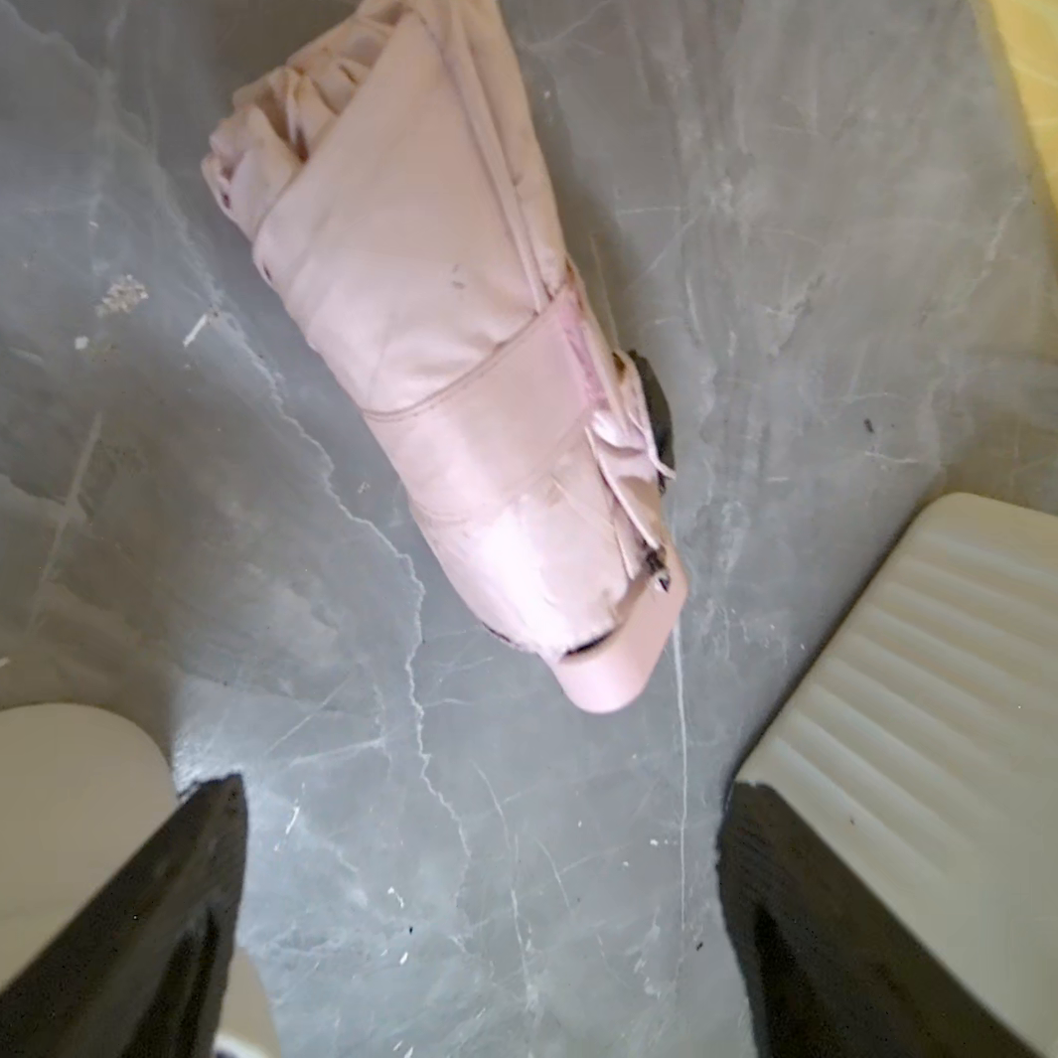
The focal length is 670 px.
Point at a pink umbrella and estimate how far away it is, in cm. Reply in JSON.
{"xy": [374, 166], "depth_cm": 11.5}
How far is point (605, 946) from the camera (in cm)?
32.1
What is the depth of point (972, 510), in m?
0.328
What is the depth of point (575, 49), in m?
0.180
